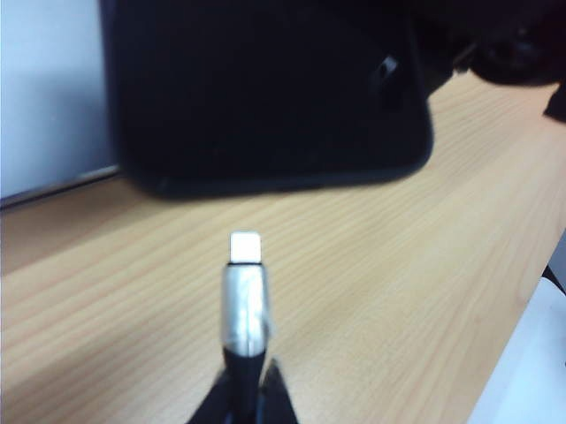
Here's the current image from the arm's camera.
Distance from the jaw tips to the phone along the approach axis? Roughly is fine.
1 inch
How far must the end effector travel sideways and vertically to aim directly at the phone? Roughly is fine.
Right: 0 inches; up: 2 inches
